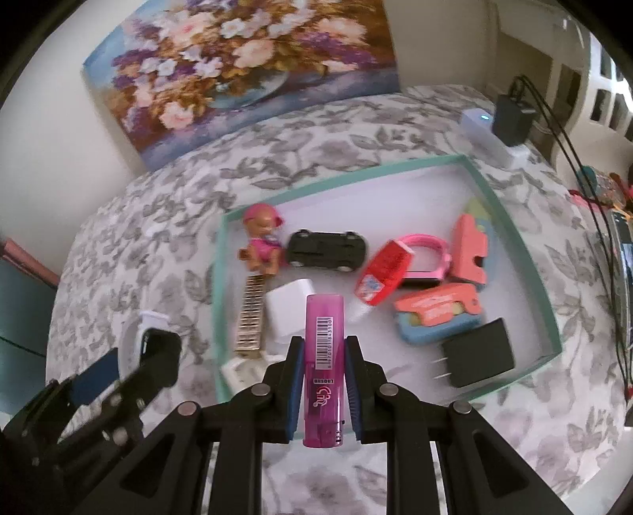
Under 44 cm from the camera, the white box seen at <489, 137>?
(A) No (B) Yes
B
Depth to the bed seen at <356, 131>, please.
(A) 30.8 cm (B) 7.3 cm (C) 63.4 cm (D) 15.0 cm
A
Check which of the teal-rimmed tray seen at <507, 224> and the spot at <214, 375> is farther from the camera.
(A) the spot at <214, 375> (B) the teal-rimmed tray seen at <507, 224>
A
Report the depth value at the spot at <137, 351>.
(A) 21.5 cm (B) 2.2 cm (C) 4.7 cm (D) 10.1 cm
D
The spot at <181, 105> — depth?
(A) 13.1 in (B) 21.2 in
A
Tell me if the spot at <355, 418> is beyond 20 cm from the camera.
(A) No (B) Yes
A
